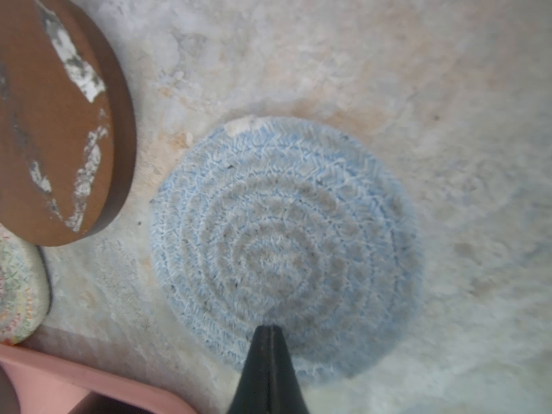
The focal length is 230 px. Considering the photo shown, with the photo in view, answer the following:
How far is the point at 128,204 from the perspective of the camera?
0.353 feet

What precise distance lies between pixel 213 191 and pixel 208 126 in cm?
2.5

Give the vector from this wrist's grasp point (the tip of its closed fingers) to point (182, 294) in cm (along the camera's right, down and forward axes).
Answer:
(-3.8, -1.4, 0.9)

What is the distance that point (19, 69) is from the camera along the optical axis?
3.75 inches

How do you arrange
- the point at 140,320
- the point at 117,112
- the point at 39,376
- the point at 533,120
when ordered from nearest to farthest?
the point at 533,120
the point at 117,112
the point at 140,320
the point at 39,376

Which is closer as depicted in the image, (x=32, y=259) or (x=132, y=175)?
(x=132, y=175)

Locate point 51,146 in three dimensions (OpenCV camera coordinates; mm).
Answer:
(-99, -25, 99)

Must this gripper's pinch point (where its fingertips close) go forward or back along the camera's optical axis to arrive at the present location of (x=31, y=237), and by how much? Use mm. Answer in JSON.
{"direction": "forward", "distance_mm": 20}

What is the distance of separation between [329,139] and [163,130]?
2.70 inches

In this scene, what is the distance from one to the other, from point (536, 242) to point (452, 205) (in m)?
0.024

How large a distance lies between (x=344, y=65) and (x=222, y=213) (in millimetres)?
64

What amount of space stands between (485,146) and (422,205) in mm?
23

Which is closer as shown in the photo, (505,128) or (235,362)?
(505,128)

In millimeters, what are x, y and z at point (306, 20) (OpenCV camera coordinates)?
(10, -57, 76)

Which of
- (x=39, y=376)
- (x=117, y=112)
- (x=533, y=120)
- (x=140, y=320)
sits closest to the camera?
(x=533, y=120)

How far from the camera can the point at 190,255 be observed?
0.098 metres

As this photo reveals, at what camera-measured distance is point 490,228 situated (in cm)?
7.3

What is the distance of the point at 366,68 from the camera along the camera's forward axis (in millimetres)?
74

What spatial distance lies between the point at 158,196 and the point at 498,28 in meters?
0.125

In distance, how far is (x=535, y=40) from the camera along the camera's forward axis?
0.064m

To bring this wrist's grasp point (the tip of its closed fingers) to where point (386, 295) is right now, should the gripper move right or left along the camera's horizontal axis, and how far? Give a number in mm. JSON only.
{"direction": "right", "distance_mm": 43}

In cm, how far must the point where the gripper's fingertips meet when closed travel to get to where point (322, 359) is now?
2.4

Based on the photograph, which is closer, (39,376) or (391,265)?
(391,265)

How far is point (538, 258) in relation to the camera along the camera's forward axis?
7.2 centimetres

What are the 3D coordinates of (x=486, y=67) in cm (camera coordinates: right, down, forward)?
(5.9, -3.7, 6.8)

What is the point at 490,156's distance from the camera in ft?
0.234

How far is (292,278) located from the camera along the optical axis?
88 millimetres
